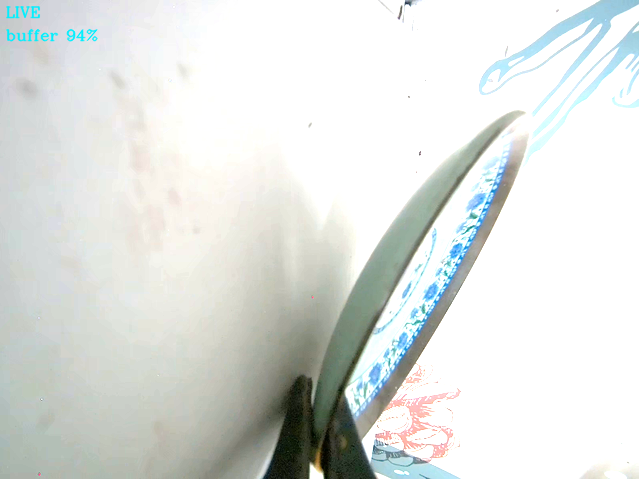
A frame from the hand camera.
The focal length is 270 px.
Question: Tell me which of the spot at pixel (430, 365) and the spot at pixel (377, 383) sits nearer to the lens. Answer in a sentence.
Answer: Out of the spot at pixel (430, 365) and the spot at pixel (377, 383), closest to the camera is the spot at pixel (377, 383).

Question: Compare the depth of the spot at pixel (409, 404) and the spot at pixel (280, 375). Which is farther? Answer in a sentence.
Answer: Of the two, the spot at pixel (409, 404) and the spot at pixel (280, 375), the farther is the spot at pixel (409, 404).

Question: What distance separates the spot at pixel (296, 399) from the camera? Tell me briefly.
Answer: The depth of the spot at pixel (296, 399) is 0.081m.

